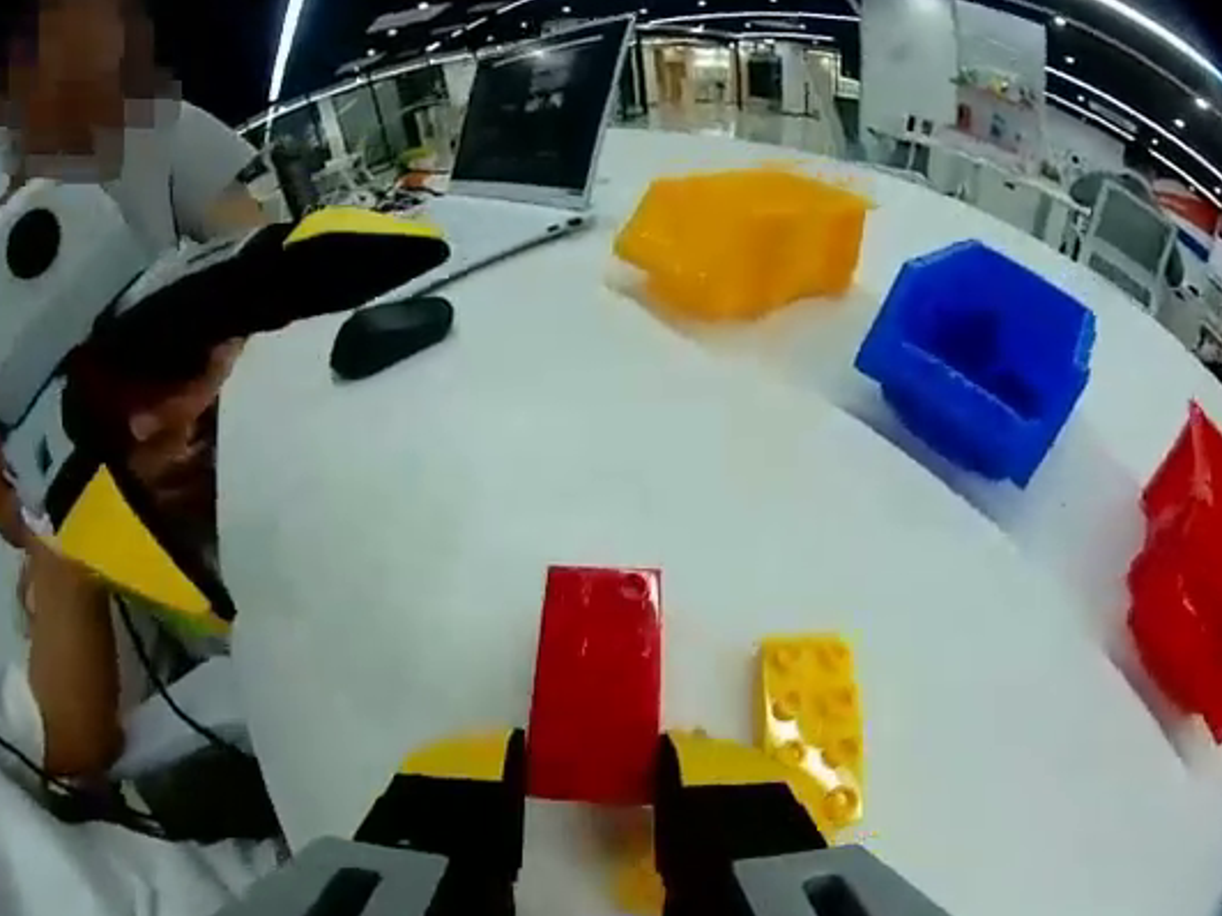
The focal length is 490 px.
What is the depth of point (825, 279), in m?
0.303
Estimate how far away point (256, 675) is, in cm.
17.3
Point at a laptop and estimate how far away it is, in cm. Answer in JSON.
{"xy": [539, 109], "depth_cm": 43.2}
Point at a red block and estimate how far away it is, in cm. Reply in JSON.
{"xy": [594, 693], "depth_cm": 10.7}
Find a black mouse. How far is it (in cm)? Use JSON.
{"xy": [380, 337], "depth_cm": 30.3}
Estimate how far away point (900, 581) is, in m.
0.167
